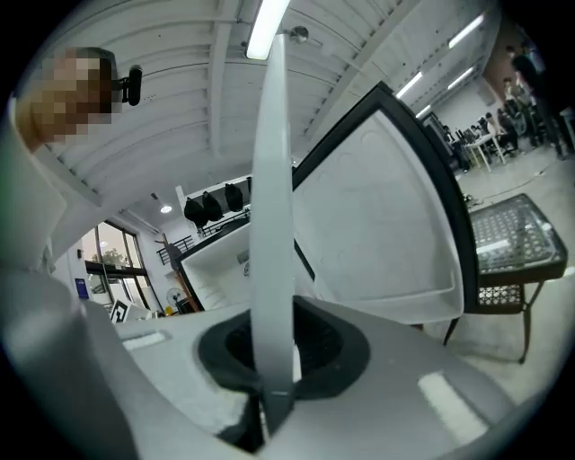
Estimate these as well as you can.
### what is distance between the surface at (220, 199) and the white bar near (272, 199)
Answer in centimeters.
Approximately 125.2 cm.

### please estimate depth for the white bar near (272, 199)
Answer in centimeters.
It's roughly 8.0 cm from the lens.

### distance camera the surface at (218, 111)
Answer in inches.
45.3 in from the camera.

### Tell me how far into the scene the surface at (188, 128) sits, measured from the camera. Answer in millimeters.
1243 mm from the camera.

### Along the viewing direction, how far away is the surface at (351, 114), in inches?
I'd estimate 7.3 in.

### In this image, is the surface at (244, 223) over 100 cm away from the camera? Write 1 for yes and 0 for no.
0

